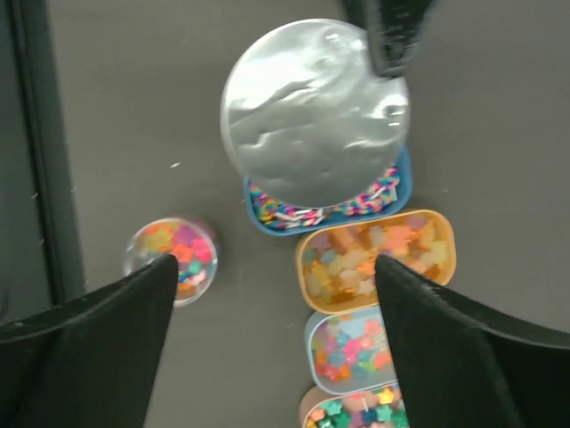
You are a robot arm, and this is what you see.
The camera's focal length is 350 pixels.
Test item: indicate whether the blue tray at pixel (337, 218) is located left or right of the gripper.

right

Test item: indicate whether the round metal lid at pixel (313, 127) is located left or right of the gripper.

right

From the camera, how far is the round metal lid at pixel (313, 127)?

15.7 cm

